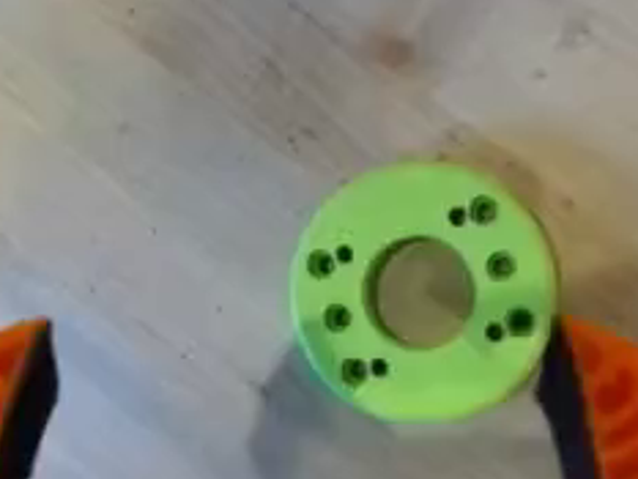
[request] What distance is point (53,201) from the camera at?
A. 69.2 centimetres
B. 38.8 centimetres
[reply] B
[request] The disc near (425,327) is how far from the camera?
A. 22.1 centimetres
B. 34.9 centimetres
C. 14.0 centimetres
[reply] B
[request] What is the direct line distance between the disc near (425,327) and point (26,12)?
A. 19.8 centimetres
B. 10.7 centimetres
[reply] A
[request] How far is point (275,335) from where the picture was taken?
A. 7.7 centimetres
B. 36.7 centimetres
C. 16.8 centimetres
D. 80.1 centimetres
[reply] B
[request] How much more distant from the viewpoint is point (26,12) than point (488,288)?
A. 6.3 centimetres
B. 2.9 centimetres
[reply] A
[request] how far point (384,162) from point (217,12)
A. 4.7 centimetres
B. 2.6 centimetres
C. 1.5 centimetres
D. 8.5 centimetres
[reply] D
